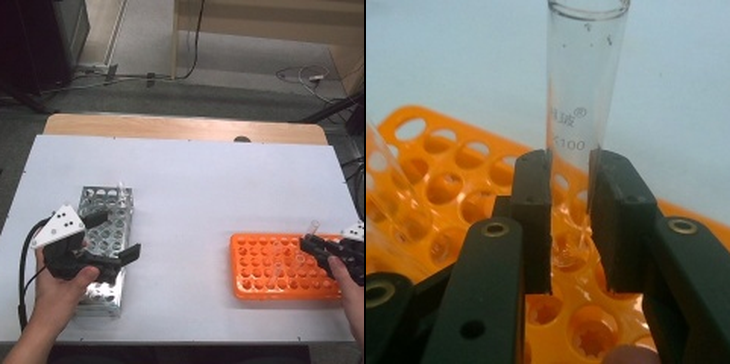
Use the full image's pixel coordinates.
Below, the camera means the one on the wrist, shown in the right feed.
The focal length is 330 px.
Operator: Please report the distance between the lens and the flat orange plastic tube rack @ (453, 172). Use centimeters.
Robot: ~16.2 cm
Operator: How much farther away does the surface at (721, 129) sit than the surface at (671, 226), in centimeters?
Robot: ~14.5 cm
Operator: Which is nearer to us in this shot, the surface at (473, 74) or the surface at (386, 261)?
Robot: the surface at (386, 261)
Operator: camera to the surface at (583, 325) distance pls
Use centimeters.
Robot: ~12.3 cm
